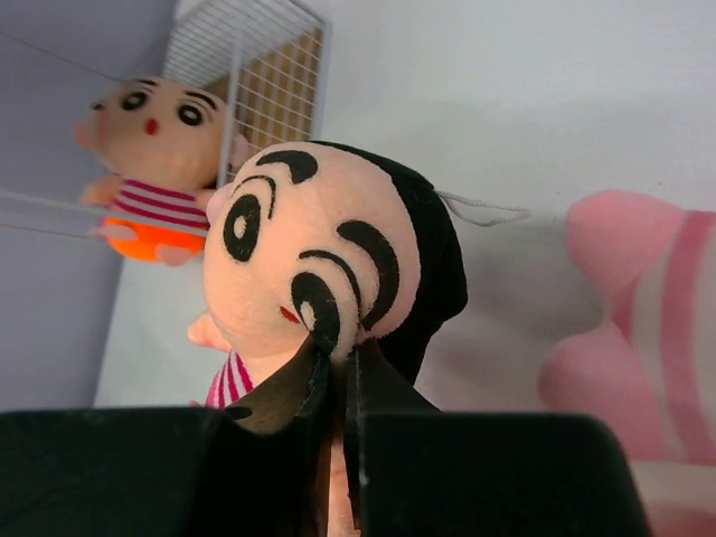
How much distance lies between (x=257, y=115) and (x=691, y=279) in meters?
0.368

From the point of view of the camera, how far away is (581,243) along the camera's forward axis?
167 millimetres

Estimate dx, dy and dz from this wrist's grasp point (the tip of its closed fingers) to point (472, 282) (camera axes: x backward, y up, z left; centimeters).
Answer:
(-10.5, 1.3, -7.0)

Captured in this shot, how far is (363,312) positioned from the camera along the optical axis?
4.59 inches

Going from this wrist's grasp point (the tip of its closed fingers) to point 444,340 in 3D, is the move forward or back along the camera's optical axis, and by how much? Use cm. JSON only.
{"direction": "forward", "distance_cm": 11.5}

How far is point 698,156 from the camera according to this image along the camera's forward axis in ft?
0.610

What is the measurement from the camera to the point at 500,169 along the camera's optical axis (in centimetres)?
25.0

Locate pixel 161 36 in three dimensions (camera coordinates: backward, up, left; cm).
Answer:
(-64.5, 34.7, 29.3)

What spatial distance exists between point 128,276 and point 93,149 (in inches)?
9.73

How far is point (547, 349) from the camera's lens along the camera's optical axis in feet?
0.725

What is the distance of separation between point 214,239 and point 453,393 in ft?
0.566

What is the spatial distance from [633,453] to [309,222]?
0.130 m

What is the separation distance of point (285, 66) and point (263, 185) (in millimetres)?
304

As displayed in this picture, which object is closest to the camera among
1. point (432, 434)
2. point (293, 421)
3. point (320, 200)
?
point (432, 434)

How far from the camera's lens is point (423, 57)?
0.299 m

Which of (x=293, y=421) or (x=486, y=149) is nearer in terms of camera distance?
(x=293, y=421)

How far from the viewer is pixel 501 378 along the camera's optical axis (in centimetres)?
23.6

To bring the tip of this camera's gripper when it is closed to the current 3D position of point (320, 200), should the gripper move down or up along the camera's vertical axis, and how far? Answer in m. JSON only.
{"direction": "up", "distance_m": 0.039}

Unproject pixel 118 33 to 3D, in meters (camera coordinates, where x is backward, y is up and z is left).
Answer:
(-0.612, 0.334, 0.339)

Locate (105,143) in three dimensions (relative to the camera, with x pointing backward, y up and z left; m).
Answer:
(-0.390, 0.114, 0.226)

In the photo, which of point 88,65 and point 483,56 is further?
point 88,65

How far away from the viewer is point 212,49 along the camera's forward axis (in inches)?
19.84

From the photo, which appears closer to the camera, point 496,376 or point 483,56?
point 496,376

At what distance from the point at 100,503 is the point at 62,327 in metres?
0.780

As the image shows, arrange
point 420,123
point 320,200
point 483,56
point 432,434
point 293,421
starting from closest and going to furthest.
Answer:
point 432,434 → point 293,421 → point 320,200 → point 483,56 → point 420,123

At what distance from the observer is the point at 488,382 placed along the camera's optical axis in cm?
24.2

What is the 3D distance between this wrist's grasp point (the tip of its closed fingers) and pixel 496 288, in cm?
12.5
